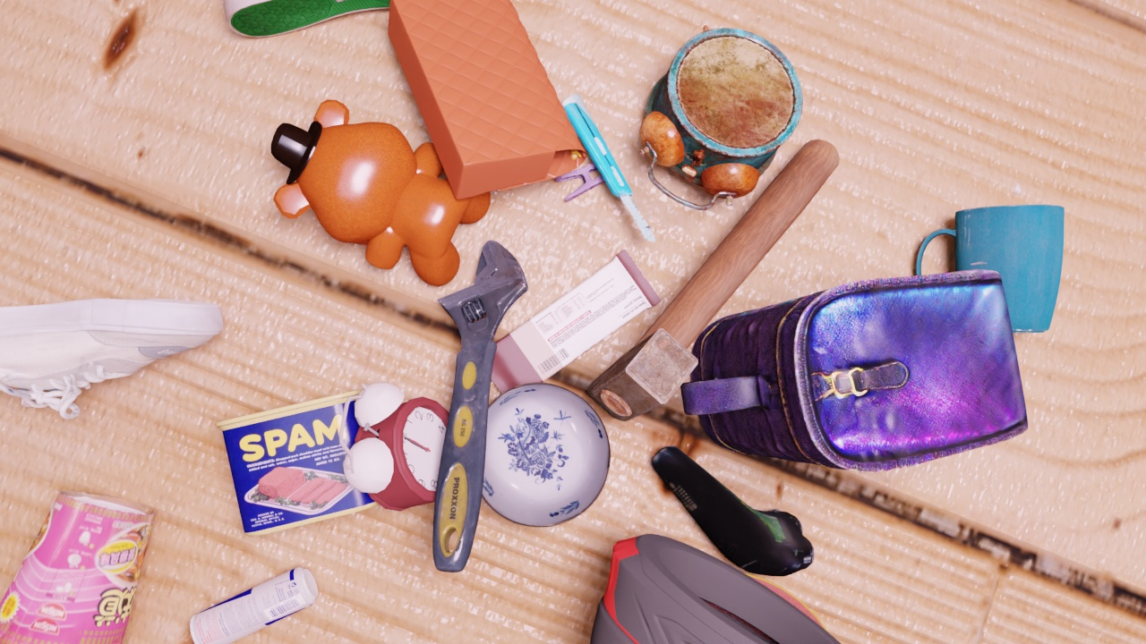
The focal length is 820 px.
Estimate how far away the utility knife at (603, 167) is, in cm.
69.8
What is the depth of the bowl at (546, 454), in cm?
67.4
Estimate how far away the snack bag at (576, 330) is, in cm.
69.9
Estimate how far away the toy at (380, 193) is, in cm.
65.8
